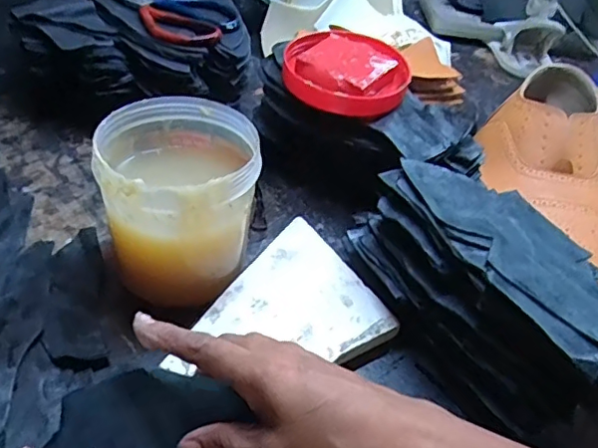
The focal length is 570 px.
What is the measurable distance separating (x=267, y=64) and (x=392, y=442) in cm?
41.0

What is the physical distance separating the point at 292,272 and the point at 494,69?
0.580m

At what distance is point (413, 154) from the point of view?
496 mm

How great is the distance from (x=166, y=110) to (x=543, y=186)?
1.270 ft

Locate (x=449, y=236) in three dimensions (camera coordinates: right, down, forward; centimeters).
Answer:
(10.7, 0.9, 40.0)

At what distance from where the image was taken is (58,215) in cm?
52.3

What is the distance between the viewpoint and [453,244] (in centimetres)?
39.5

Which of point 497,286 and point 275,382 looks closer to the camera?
point 275,382

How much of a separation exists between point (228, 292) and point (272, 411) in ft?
0.564

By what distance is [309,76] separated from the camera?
523 mm

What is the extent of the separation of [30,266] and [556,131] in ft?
1.753

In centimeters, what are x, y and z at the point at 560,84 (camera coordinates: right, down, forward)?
(31.9, -17.1, 69.1)

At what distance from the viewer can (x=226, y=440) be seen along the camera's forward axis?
0.303 m

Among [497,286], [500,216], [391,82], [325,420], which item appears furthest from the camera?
[391,82]

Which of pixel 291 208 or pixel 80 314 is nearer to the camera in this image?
pixel 80 314

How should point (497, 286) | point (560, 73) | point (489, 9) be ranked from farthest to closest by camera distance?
1. point (489, 9)
2. point (560, 73)
3. point (497, 286)

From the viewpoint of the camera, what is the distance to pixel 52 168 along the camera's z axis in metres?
0.574

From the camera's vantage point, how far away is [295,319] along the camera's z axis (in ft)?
1.431

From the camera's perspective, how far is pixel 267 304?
0.443 metres

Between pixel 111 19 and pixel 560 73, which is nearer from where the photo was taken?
pixel 111 19

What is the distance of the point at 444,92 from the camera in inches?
29.48

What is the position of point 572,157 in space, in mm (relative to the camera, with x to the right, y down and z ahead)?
(291, -71, 602)

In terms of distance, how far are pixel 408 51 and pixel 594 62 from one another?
0.301 m
